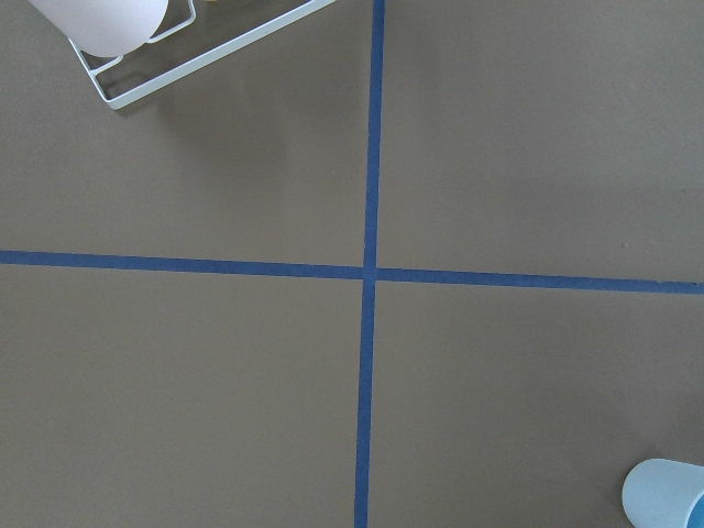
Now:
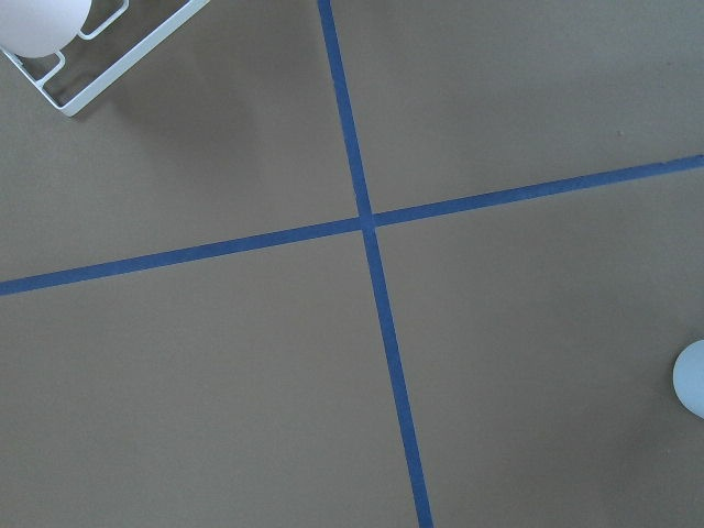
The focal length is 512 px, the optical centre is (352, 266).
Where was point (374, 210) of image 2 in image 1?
[378, 264]
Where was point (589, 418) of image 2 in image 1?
[535, 509]
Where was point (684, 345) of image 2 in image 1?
[640, 460]
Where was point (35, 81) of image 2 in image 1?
[90, 70]
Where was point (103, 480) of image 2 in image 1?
[60, 462]
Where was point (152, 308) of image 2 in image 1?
[147, 308]
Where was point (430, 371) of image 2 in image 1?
[396, 429]
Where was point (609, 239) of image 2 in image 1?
[592, 342]
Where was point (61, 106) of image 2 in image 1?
[108, 99]
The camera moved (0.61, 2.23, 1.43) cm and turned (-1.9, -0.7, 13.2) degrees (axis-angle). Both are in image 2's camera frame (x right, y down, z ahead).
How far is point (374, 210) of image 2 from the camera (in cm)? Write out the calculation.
Same point in image 1: (378, 264)
Lens distortion: small
With the camera's turn undone = (378, 264) rotated by (1.9, 0.7, -13.2) degrees = (381, 241)
Disparity in y = 241 − 210 = 31 px
Pixels from centre = 241 − 266 = -25 px
Depth = (focal length × move down − pixels from centre × move ahead) ÷ disparity = (512 × 2.23 − (-25) × 1.43) ÷ 31 = (1141.76 − (-35.75)) ÷ 31 = 1177.51 ÷ 31 = 38.0 cm
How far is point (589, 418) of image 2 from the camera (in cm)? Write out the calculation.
Same point in image 1: (535, 509)
Lens distortion: small
With the camera's turn undone = (535, 509) rotated by (1.9, 0.7, -13.2) degrees = (588, 442)
Disparity in y = 442 − 418 = 24 px
Pixels from centre = 442 − 266 = 176 px
Depth = (focal length × move down − pixels from centre × move ahead) ÷ disparity = (512 × 2.23 − 176 × 1.43) ÷ 24 = (1141.76 − 251.68) ÷ 24 = 890.08 ÷ 24 = 37.1 cm
